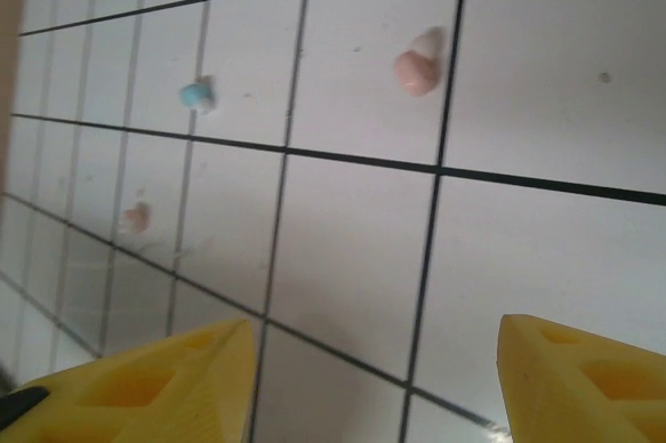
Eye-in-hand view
After a horizontal flip (left swapped with right), which half of the image would the small light blue earbud near column 198, row 97 be in, left or right? Right.
Were both items moved onto the same ray from the camera without changing their distances, which would be the occluded one, the small light blue earbud near column 198, row 97 or the small pink plastic earbud near column 418, row 69? The small light blue earbud.
To find the small light blue earbud near column 198, row 97 in a copy of this photo flipped top-to-bottom, should you look on the left or right? Left.
A rangefinder aimed at the small light blue earbud near column 198, row 97 accidentally measured the small pink plastic earbud near column 418, row 69 instead. Is the resulting reading for the small light blue earbud near column 198, row 97 too high or too low? Too low.
